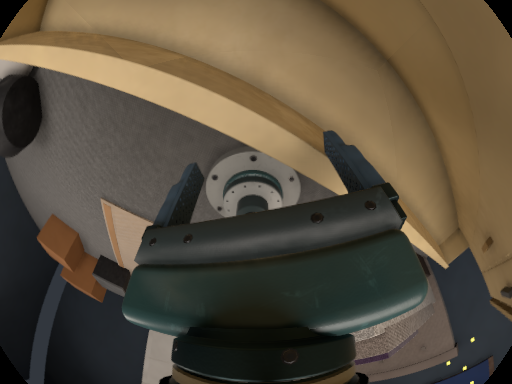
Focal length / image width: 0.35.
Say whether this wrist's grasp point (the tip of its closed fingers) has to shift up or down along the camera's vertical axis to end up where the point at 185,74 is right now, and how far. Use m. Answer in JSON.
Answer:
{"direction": "up", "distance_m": 0.067}

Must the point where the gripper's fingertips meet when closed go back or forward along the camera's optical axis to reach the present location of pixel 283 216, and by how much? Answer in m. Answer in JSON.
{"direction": "back", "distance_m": 0.086}

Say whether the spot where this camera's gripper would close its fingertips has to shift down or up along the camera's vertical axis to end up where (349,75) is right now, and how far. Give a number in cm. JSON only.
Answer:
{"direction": "up", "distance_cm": 16.1}

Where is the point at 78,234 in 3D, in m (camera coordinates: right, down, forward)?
(-1.749, 0.419, 1.117)

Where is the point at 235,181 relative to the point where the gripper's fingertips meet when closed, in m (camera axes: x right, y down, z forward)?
(-0.074, -0.006, 0.472)

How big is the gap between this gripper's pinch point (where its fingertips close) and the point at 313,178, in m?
0.058

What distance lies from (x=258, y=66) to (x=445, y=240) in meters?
1.345

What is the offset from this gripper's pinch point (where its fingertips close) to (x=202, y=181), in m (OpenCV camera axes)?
(-0.051, 0.021, 0.008)

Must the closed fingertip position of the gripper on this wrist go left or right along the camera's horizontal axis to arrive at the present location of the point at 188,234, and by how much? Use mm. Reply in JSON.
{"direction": "left", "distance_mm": 31}

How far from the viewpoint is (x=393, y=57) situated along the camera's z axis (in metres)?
0.167

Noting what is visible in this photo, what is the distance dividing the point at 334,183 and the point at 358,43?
0.804 feet

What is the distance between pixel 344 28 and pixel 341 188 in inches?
10.00

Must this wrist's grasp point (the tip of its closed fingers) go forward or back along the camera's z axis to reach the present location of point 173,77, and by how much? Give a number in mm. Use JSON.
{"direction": "back", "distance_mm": 44}

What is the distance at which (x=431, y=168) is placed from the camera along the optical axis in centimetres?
33.1

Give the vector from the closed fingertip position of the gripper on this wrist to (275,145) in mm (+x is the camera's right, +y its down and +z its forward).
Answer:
(13, -8, -4)

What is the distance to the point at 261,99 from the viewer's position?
0.184 m

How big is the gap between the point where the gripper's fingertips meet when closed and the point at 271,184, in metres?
0.468

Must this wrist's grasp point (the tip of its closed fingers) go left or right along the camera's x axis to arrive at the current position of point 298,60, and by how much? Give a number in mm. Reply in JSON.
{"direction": "right", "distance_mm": 62}

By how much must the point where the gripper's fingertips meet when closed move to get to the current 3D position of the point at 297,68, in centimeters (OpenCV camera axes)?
(6.1, -15.9, 7.7)

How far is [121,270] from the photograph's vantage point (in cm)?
139.7
